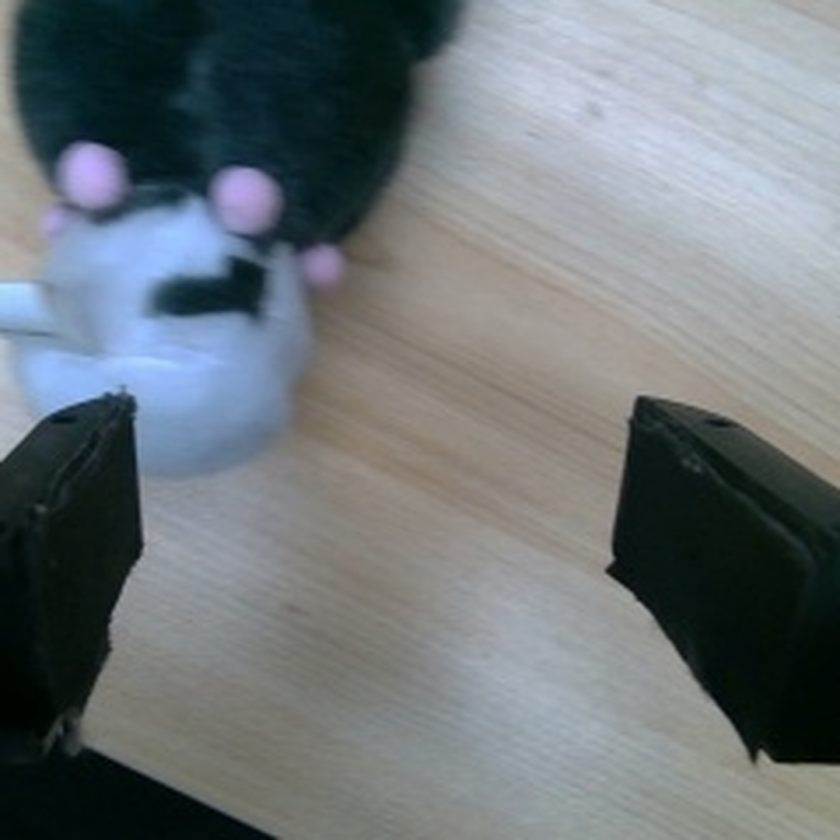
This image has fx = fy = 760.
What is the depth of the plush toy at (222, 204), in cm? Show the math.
Real span ~ 5.9 cm
Edges: (23, 122), (340, 252)
Apparent span = sqrt((340 - 23)**2 + (252 - 122)**2) = 343 px
Depth = focal length * real span / apparent span = 760 * 5.9 / 343 = 13.1 cm
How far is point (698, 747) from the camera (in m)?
0.176
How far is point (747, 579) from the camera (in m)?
0.075
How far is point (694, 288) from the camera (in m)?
0.165
